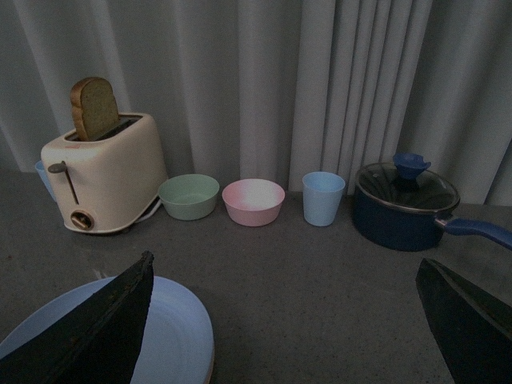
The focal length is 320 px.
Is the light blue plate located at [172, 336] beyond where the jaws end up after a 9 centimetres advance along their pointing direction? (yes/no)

Yes

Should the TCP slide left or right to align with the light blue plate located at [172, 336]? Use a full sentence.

The light blue plate located at [172, 336] lies to the gripper's left.

